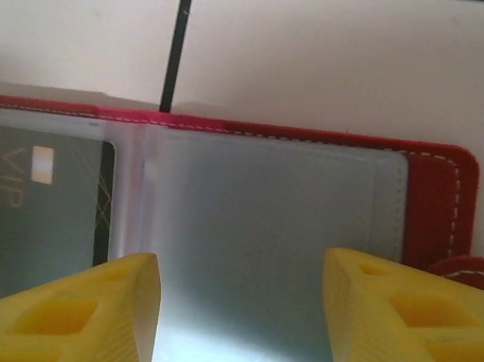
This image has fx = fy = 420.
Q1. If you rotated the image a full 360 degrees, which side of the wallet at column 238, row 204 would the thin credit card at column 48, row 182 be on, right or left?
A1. Left.

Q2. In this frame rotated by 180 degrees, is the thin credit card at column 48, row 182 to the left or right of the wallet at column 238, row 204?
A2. Right.

